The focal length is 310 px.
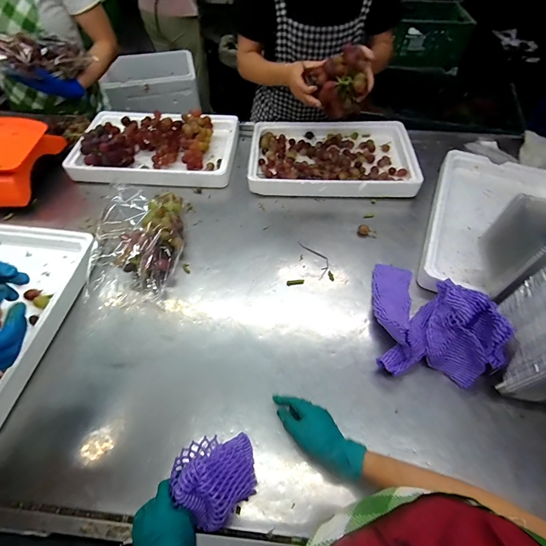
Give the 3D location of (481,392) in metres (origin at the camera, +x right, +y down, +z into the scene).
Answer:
(0.389, 0.223, 0.584)

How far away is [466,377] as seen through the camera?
589 mm

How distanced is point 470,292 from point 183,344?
1.885 feet

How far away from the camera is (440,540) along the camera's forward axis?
219 mm

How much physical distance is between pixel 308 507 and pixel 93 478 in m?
0.352

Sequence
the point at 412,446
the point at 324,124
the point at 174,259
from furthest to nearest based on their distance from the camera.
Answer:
the point at 324,124 > the point at 174,259 > the point at 412,446

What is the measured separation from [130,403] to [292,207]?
62.1cm

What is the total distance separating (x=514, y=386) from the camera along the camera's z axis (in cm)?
50.7

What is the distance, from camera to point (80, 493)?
1.641 ft

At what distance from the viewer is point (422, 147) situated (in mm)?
1132

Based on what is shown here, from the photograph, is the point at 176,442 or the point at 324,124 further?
the point at 324,124

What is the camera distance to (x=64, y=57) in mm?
1046

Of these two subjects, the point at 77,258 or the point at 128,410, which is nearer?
the point at 128,410

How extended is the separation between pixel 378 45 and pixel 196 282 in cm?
91.7

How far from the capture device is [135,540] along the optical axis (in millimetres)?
436

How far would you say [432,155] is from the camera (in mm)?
1129

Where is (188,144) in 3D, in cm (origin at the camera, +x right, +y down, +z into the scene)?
(-25.9, -39.2, 95.6)

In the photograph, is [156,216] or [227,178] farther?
[227,178]

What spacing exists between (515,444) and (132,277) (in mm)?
813

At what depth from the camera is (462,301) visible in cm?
53.5

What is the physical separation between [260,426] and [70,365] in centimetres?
40.1

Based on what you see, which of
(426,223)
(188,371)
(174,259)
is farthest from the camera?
(426,223)

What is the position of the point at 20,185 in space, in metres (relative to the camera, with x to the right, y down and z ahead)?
(-0.694, -0.240, 0.861)
